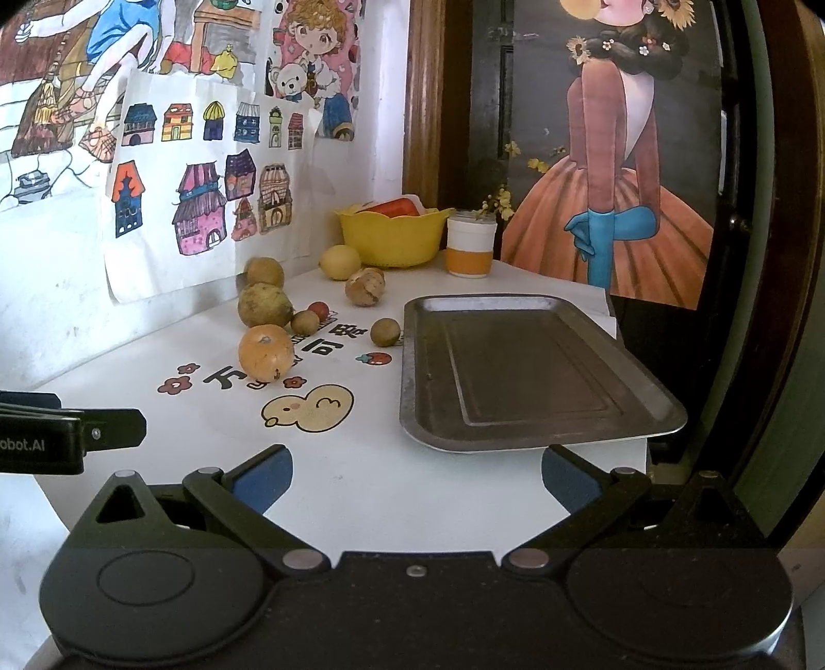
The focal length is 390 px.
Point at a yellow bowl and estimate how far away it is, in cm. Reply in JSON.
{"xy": [399, 240], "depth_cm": 59.9}
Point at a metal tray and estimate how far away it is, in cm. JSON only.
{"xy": [496, 370], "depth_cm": 32.5}
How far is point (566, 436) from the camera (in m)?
0.218
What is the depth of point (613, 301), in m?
0.937
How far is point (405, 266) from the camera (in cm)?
64.3
